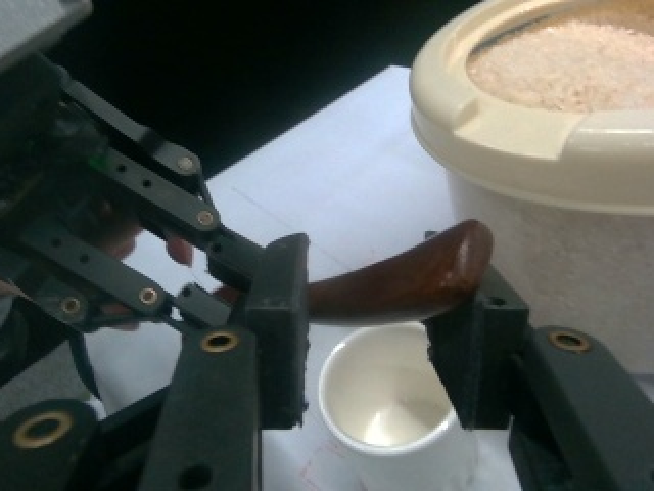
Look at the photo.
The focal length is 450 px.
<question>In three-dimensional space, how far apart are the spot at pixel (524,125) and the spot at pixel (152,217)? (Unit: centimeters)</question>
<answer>Going straight from the spot at pixel (524,125) to the spot at pixel (152,217) covers 13.7 cm.</answer>
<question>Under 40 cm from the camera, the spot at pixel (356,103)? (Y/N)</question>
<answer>N.</answer>
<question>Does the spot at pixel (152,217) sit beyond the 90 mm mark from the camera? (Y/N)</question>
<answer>Y.</answer>
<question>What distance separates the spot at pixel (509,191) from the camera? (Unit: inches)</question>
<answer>The camera is separated from the spot at pixel (509,191) by 6.1 in.</answer>
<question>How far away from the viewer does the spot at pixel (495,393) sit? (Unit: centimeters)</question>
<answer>The spot at pixel (495,393) has a depth from the camera of 7.7 cm.</answer>
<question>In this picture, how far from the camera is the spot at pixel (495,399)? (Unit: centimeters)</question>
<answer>Relative to the camera, the spot at pixel (495,399) sits at a depth of 7.8 cm.</answer>
